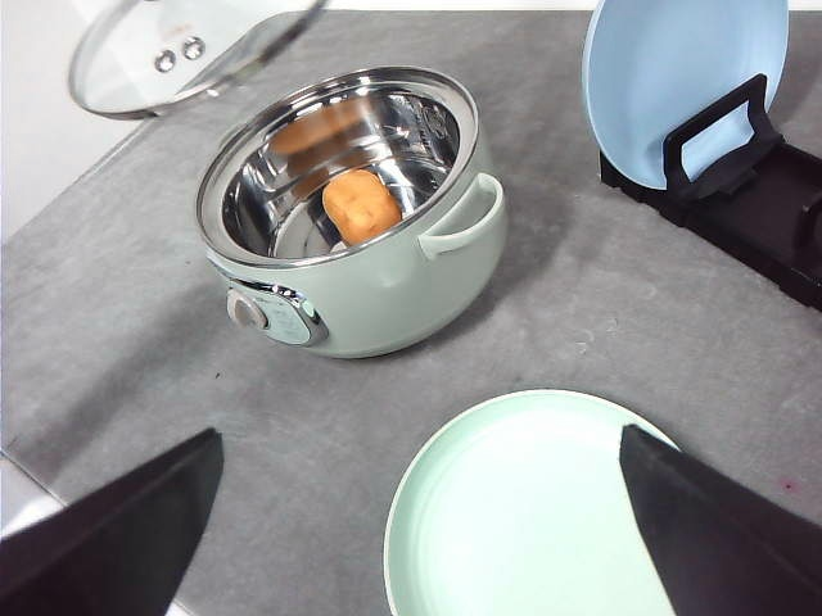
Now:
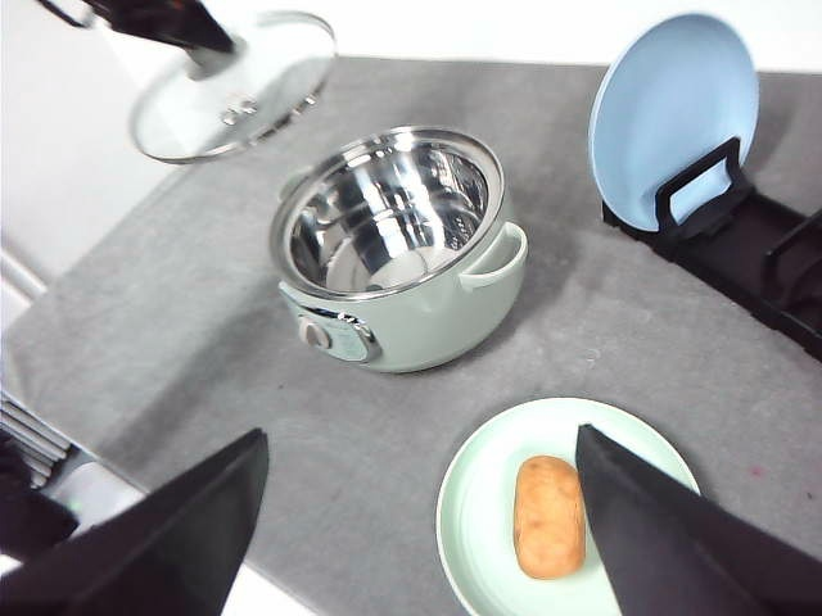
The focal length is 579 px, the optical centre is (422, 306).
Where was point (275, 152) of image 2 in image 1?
[236, 112]
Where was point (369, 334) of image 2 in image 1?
[312, 311]
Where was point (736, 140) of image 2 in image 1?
[762, 78]
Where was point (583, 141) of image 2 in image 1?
[580, 93]
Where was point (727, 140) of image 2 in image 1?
[751, 78]
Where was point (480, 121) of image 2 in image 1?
[464, 74]
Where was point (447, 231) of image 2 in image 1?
[417, 193]
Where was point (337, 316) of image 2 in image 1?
[271, 288]
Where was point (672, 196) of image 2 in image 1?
[683, 146]
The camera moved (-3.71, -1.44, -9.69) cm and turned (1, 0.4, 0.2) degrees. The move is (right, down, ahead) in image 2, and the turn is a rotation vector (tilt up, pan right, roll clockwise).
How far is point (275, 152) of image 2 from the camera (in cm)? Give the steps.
Same point in image 1: (236, 112)
Lens distortion: small
With the camera's turn undone = (236, 112) rotated by (-1, -0.4, -0.2) degrees = (232, 123)
Shift in x = 232 - 275 = -43 px
Pixels from centre = 232 - 422 = -190 px
Depth = (focal length × move right - pixels from centre × move ahead) / shift = (579 × (-3.71) - (-190) × (-9.69)) / (-43) = (-2148.09 - 1841.1) / (-43) = -3989.19 / (-43) = 92.8 cm
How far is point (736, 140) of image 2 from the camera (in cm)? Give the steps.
Same point in image 1: (762, 78)
Lens distortion: small
With the camera's turn undone = (762, 78) rotated by (-1, -0.4, -0.2) degrees = (754, 89)
Shift in y = 89 - 140 = -51 px
Pixels from centre = 89 - 306 = -217 px
Depth = (focal length × move down - pixels from centre × move ahead) / shift = (579 × (-1.44) - (-217) × (-9.69)) / (-51) = (-833.76 - 2102.73) / (-51) = -2936.49 / (-51) = 57.6 cm
